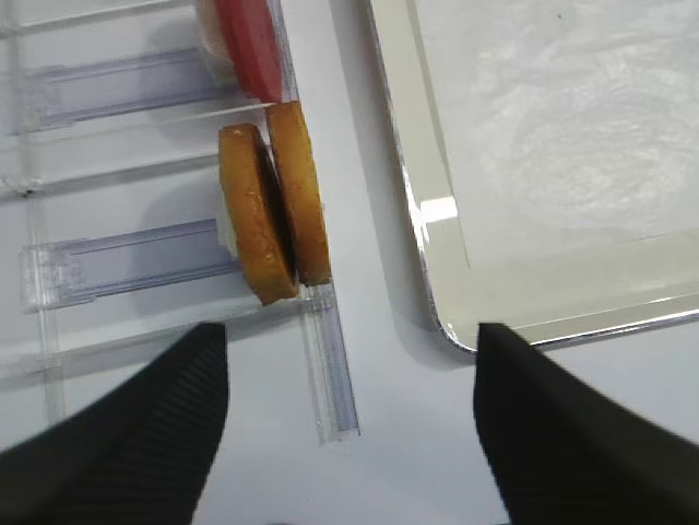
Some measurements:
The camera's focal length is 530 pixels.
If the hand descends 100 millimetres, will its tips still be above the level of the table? yes
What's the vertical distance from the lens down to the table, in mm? 333
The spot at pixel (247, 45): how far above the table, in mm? 77
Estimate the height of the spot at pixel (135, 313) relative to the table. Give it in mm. 0
